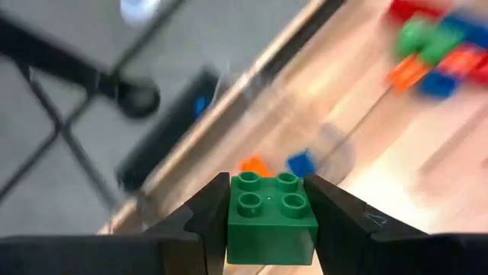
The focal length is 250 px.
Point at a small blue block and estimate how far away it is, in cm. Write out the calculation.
Pixel: (300, 164)
Edge pixels: (290, 169), (312, 160)
Apparent span = sqrt((312 - 290)**2 + (169 - 160)**2) = 24 px
Physical span ~ 3.0 cm
Distance = focal length * physical span / apparent span = 250 * 3.0 / 24 = 31.2 cm
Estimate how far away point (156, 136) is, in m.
0.770
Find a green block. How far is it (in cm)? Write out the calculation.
Pixel: (271, 221)
Edge pixels: (228, 217), (314, 219)
Apparent span = sqrt((314 - 228)**2 + (219 - 217)**2) = 86 px
Physical span ~ 3.0 cm
Distance = focal length * physical span / apparent span = 250 * 3.0 / 86 = 8.7 cm
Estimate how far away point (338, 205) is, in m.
0.073
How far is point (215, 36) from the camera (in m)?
1.386
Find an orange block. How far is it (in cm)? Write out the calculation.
Pixel: (412, 69)
Edge pixels: (400, 63), (416, 82)
Apparent span = sqrt((416 - 400)**2 + (82 - 63)**2) = 25 px
Physical span ~ 3.1 cm
Distance = focal length * physical span / apparent span = 250 * 3.1 / 25 = 31.0 cm
